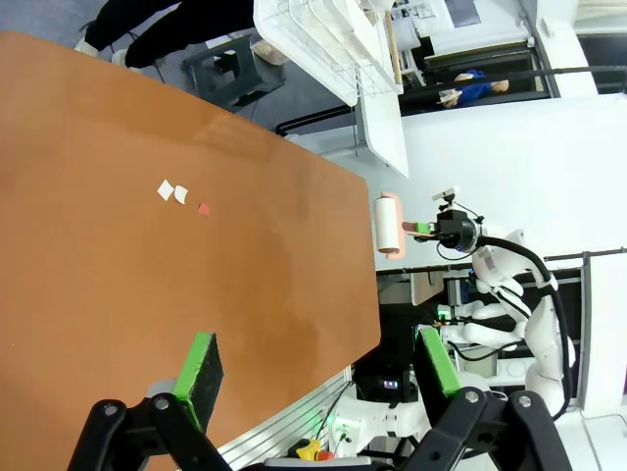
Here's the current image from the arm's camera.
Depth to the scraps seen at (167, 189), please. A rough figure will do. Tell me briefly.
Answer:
Roughly 492 mm from the viewpoint.
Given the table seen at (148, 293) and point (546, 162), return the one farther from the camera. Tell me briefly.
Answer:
point (546, 162)
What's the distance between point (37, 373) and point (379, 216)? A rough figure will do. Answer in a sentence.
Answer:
It comes to 624 mm.
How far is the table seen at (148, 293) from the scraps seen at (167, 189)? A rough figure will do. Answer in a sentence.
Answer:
They're about 155 mm apart.
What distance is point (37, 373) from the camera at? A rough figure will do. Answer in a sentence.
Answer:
It's about 284 mm away.
